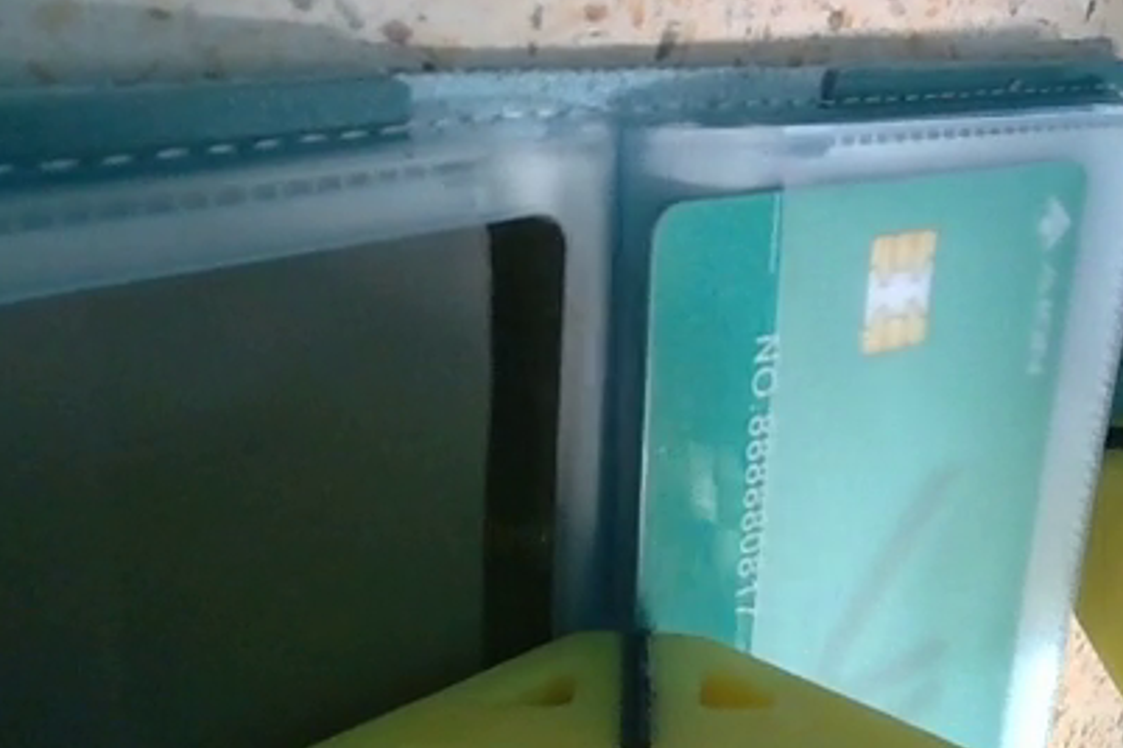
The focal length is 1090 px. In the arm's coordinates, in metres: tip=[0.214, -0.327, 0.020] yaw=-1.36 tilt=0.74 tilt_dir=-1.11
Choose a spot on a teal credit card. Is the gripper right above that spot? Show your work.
Teal credit card: at (856, 339)
Where the gripper would land: (582, 652)
Error right in the image: about 0.023 m
Error up in the image: about 0.028 m
Image right, in the arm's axes = (cos(yaw), sin(yaw)) = (cos(-1.36), sin(-1.36)) = (0.209, -0.978)
Image up, in the arm's axes = (-sin(yaw), cos(yaw)) = (0.978, 0.209)
Move = error right * image right + error up * image up = 0.023 * (0.209, -0.978) + 0.028 * (0.978, 0.209) = (0.032, -0.017) m
Goal = tip + move = (0.214, -0.327) + (0.032, -0.017) = (0.246, -0.344) m
Length of the move = sqrt(0.032^2 + (-0.017)^2) = 0.036 m
Lined up (within 0.02 m)? 0.036 >= 0.02, so no
